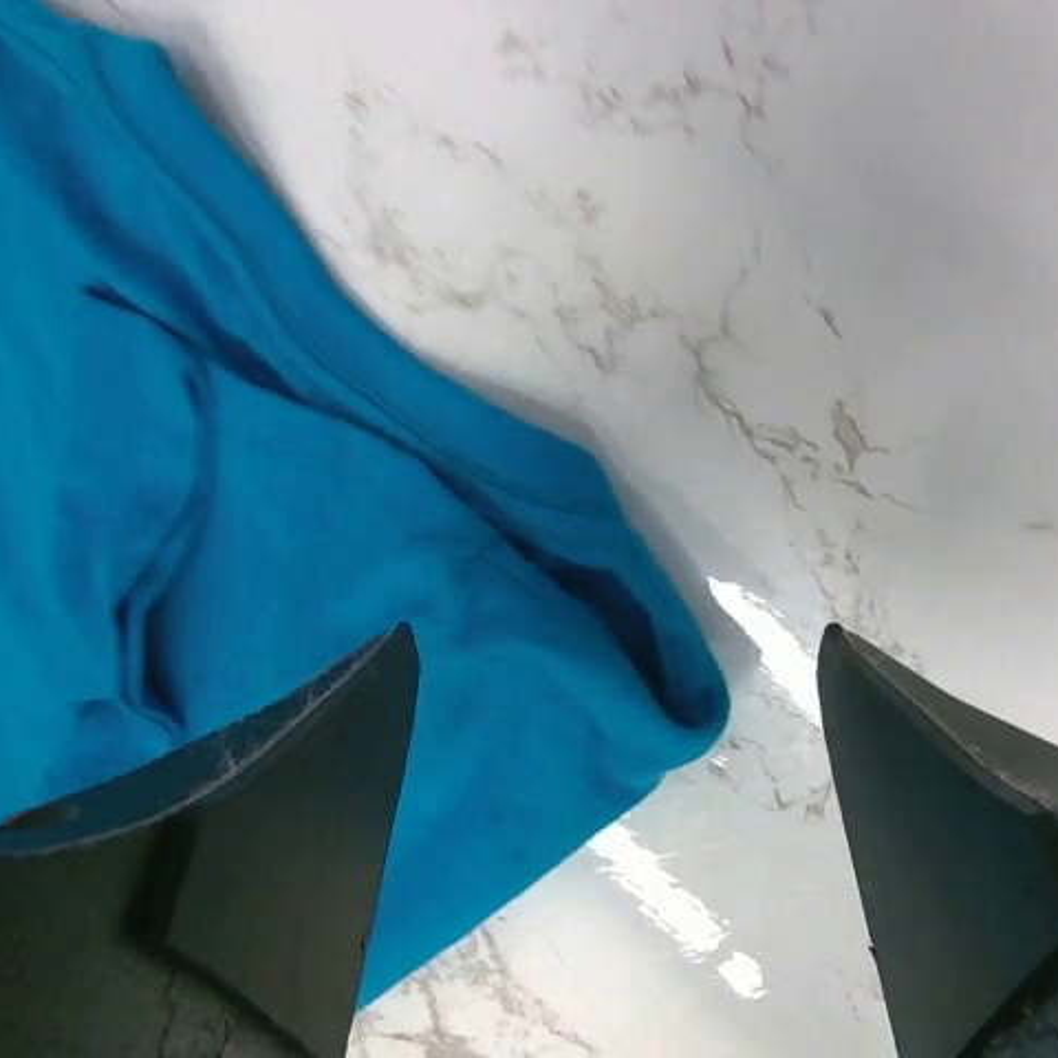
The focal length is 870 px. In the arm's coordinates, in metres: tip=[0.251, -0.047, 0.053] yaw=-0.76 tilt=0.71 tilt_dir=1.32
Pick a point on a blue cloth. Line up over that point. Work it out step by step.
Blue cloth: at (197, 479)
Spot straight below the gripper: (694, 578)
Gap right in the picture: about -0.132 m
Gap up in the picture: about 0.015 m
Picture right, in the arm's axes = (cos(yaw), sin(yaw)) = (cos(-0.76), sin(-0.76)) = (0.725, -0.689)
Picture up, in the arm's axes = (-sin(yaw), cos(yaw)) = (0.689, 0.725)
Move = gap right * picture right + gap up * picture up = -0.132 * (0.725, -0.689) + 0.015 * (0.689, 0.725) = (-0.085, 0.102) m
Target = tip + move = (0.251, -0.047) + (-0.085, 0.102) = (0.166, 0.055) m
Distance to move = sqrt((-0.085)^2 + 0.102^2) = 0.133 m
Lined up before the move (within 0.02 m)? 0.133 >= 0.02, so no
